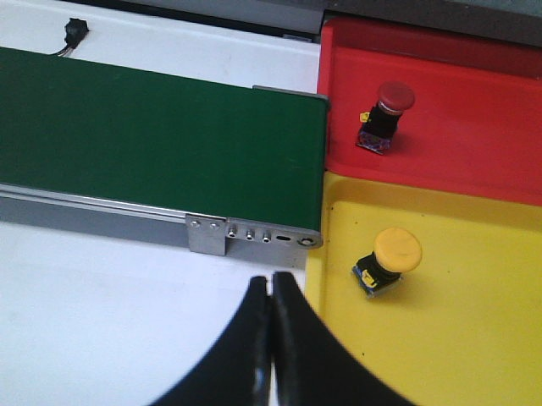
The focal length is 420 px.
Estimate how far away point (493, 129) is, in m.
0.508
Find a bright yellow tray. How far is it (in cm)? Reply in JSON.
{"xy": [452, 337], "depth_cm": 36.8}
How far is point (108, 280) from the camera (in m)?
0.371
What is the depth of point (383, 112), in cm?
42.3
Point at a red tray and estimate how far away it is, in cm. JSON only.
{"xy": [469, 137], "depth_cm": 49.7}
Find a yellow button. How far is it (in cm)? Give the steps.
Location: (398, 249)
Opposite edges: (374, 250), (421, 250)
Apparent span = 421 - 374 = 47 px
Real span ≈ 3.6 cm
Distance = focal length · real span / apparent span = 420 · 3.6 / 47 = 32.2 cm
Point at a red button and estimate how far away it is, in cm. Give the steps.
Location: (395, 95)
Opposite edges: (378, 96), (414, 96)
Apparent span = 414 - 378 = 36 px
Real span ≈ 3.6 cm
Distance = focal length · real span / apparent span = 420 · 3.6 / 36 = 42.0 cm
